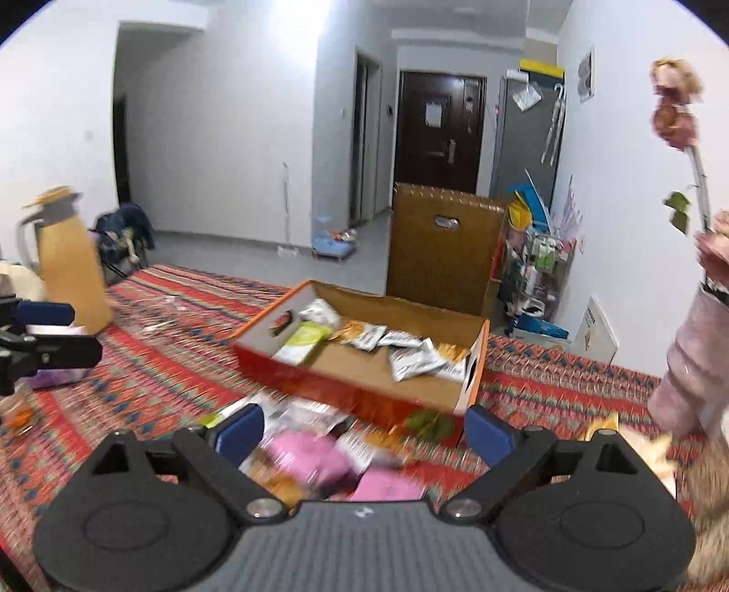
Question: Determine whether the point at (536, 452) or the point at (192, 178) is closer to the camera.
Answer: The point at (536, 452)

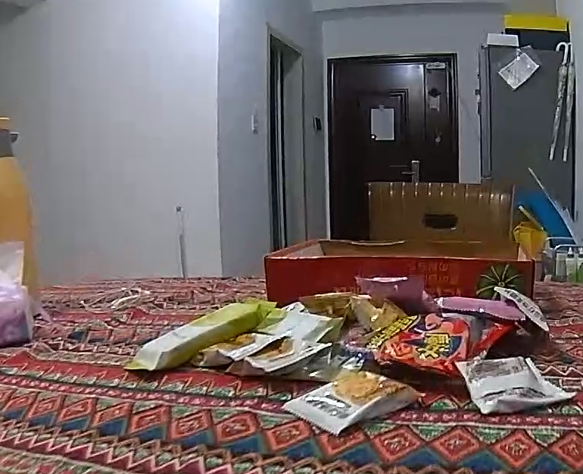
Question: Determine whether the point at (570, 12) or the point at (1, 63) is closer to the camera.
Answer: The point at (570, 12)

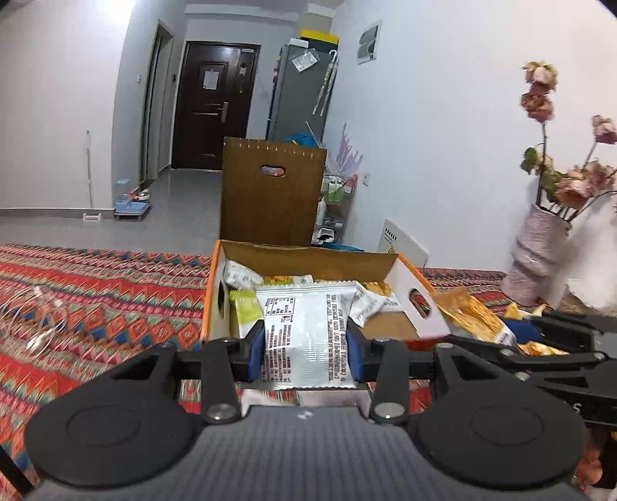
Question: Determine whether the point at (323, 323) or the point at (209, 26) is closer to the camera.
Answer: The point at (323, 323)

